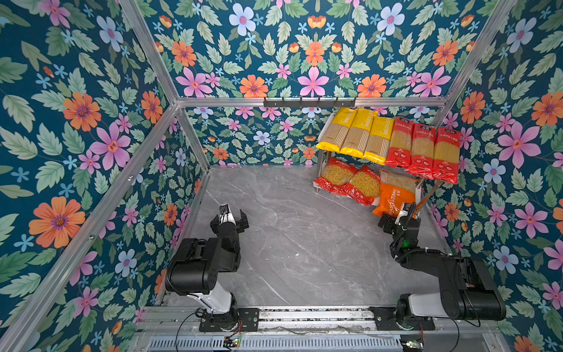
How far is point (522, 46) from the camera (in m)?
0.653
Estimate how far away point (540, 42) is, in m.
0.601
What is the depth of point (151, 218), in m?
0.849
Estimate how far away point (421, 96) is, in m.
0.942
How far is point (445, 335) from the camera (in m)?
0.728
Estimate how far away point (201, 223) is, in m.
1.016
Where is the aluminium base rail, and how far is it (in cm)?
(153, 329), 74.4 cm
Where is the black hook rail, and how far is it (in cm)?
(300, 104), 94.0 cm
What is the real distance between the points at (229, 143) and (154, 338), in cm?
86.6
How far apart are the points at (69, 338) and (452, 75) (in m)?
1.495
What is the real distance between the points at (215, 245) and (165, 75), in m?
0.747
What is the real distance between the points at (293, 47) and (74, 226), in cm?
86.2
